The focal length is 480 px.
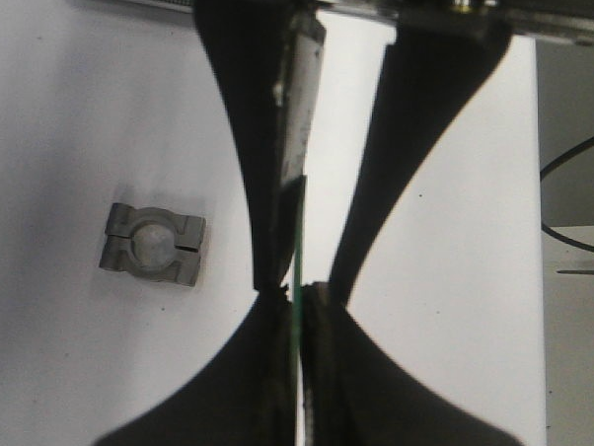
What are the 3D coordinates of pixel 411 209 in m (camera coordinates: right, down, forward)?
(0.072, -0.008, 0.306)

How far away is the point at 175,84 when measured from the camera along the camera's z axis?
301 mm

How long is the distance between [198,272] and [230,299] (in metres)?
0.024

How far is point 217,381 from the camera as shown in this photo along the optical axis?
0.078 m

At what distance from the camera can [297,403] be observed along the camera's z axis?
92 millimetres

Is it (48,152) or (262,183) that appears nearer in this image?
(262,183)

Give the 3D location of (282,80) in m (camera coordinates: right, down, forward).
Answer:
(-0.003, -0.029, 0.096)

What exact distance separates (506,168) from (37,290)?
11.57 inches

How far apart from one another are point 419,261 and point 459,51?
0.222 m

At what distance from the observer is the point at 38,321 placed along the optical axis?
0.860 feet

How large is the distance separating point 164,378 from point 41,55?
20.5 cm

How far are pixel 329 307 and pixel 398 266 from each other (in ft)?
0.641

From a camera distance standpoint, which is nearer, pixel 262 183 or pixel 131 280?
pixel 262 183

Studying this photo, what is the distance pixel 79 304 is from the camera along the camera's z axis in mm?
266

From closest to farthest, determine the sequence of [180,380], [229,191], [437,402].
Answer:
[437,402], [180,380], [229,191]

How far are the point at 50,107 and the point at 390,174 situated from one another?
0.833 feet

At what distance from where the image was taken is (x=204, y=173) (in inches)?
11.48

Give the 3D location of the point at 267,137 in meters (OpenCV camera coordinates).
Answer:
(-0.006, -0.018, 0.103)

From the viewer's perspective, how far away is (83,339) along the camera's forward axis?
263mm

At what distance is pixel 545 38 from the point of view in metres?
0.093

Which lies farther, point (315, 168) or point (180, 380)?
point (315, 168)

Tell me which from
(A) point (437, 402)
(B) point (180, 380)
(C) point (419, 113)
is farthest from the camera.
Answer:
(B) point (180, 380)

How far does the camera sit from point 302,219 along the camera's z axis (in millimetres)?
125
